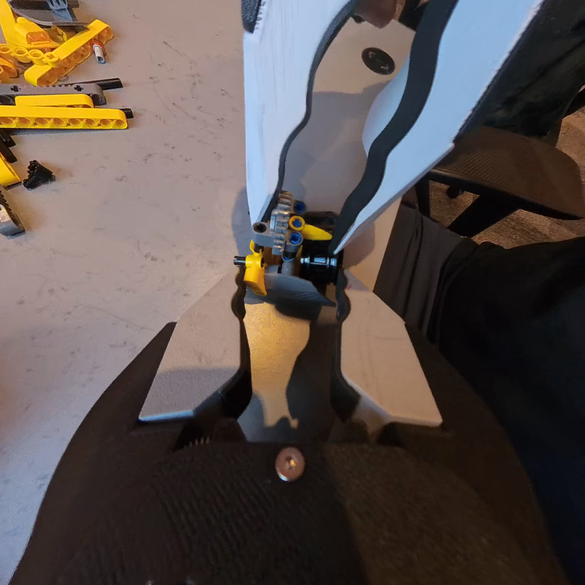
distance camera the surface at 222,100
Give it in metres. 0.187 metres
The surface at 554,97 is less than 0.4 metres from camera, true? No
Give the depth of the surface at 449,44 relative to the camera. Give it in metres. 0.073 metres
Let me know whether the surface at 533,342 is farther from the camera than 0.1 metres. Yes
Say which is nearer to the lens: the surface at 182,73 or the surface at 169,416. The surface at 169,416
